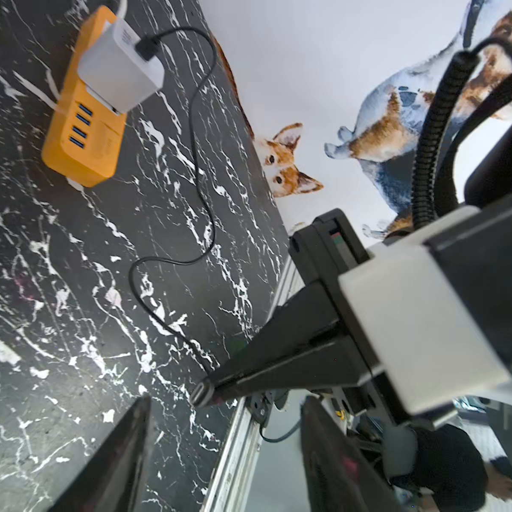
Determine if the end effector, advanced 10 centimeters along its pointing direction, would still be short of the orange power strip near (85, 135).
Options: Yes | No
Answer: Yes
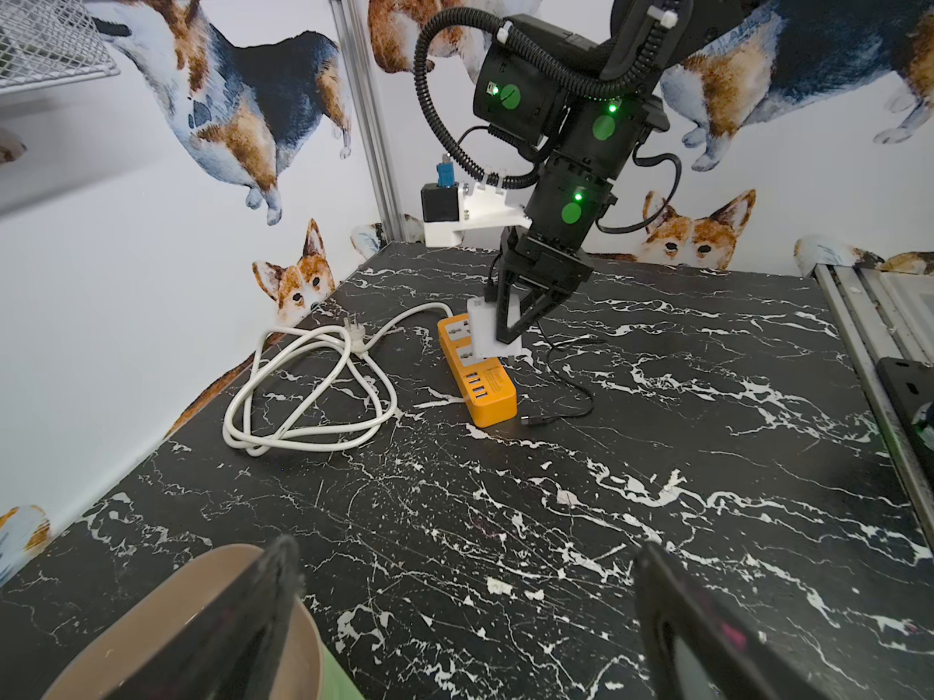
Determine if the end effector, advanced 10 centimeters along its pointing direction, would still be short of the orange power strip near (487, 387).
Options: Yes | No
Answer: Yes
